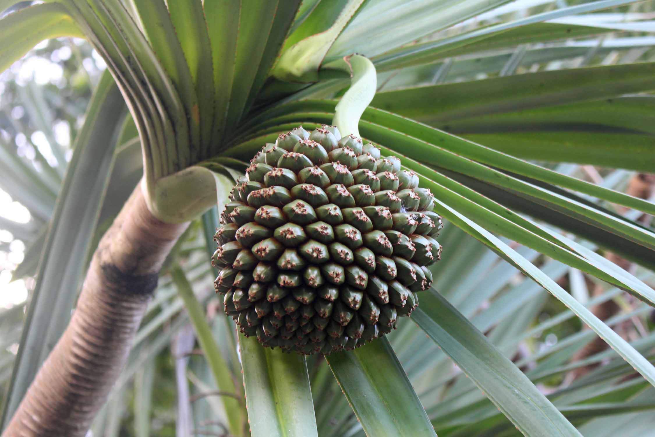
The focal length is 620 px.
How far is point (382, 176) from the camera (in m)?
0.470
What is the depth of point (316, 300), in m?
0.447
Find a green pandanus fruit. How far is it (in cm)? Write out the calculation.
Location: (324, 243)
Opposite edges: (240, 327), (399, 160)
Apparent span = √((399 − 240)² + (327 − 160)²) = 231 px
True span ≈ 17.0 cm
Depth = focal length × true span ÷ apparent span = 620 × 17.0 ÷ 231 = 45.6 cm
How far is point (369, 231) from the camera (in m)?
0.458
